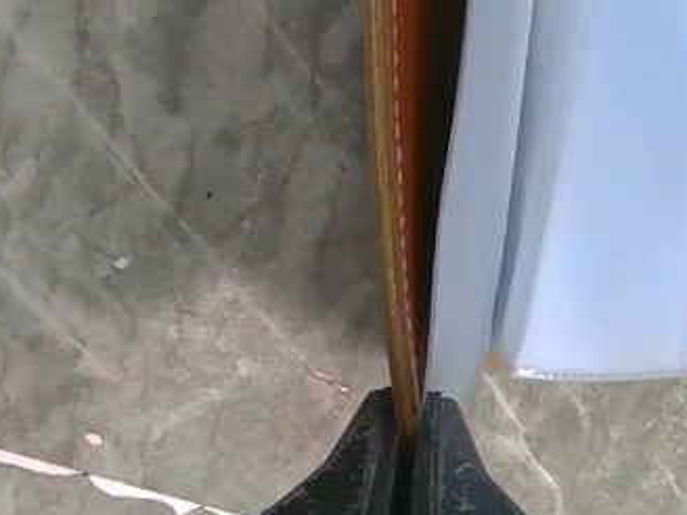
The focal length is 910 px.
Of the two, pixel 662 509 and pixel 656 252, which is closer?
pixel 656 252

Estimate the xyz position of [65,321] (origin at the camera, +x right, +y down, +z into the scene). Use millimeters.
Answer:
(-50, 12, 171)

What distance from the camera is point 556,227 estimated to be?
0.18 meters

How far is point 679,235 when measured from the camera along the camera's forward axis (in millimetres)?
193

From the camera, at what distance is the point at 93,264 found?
0.552 ft

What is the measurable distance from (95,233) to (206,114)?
2.9 centimetres

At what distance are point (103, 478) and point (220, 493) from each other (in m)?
0.02

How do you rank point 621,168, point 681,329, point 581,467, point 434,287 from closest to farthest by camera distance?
point 434,287
point 621,168
point 681,329
point 581,467

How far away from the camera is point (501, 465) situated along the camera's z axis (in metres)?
0.22

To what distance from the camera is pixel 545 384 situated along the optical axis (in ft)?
0.69

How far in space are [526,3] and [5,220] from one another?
0.320ft

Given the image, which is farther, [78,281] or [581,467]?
[581,467]

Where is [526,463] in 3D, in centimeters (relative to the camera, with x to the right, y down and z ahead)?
(4.6, 5.1, 21.8)

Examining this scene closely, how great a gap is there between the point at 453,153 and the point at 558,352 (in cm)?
5.5

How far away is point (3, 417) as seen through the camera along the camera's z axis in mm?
173

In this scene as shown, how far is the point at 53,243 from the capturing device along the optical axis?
0.17 m

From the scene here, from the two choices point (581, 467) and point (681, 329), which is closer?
point (681, 329)

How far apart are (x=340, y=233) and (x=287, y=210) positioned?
12mm

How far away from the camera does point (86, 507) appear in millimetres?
185

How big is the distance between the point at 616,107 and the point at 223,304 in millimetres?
86

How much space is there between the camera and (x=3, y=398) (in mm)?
172

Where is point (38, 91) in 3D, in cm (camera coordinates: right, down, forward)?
(-4.9, -2.7, 15.6)

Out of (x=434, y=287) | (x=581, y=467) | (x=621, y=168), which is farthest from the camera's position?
(x=581, y=467)
